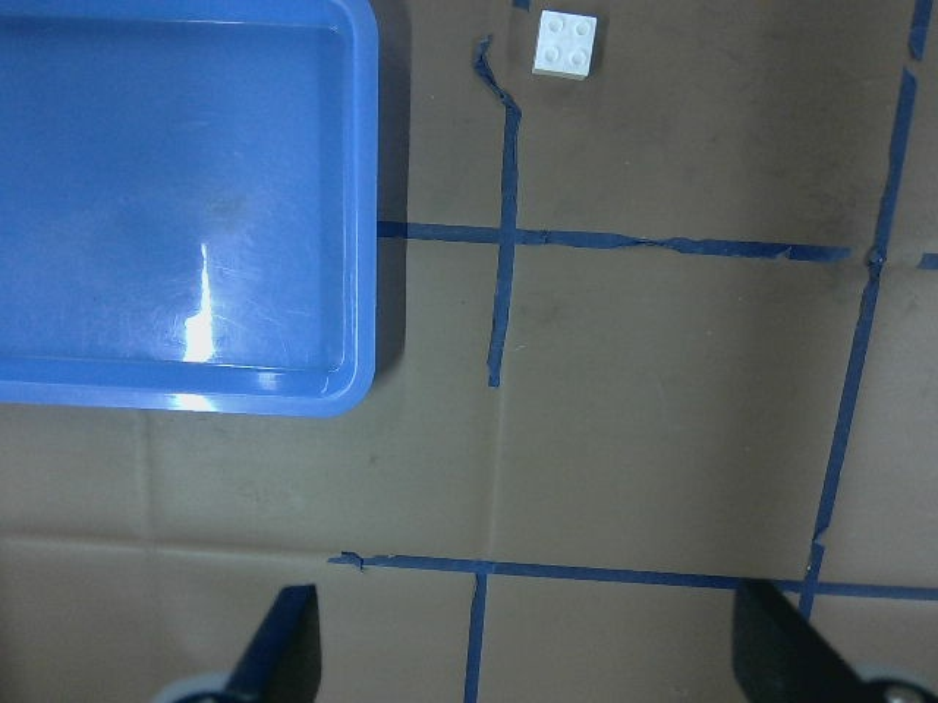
Which way, left or right, should the blue tray located at [191, 161] be dragged across the image to reach the block located at [564, 35]?
right
Direction in the image for moving the blue tray located at [191, 161] to the block located at [564, 35]? Answer up or down.
up
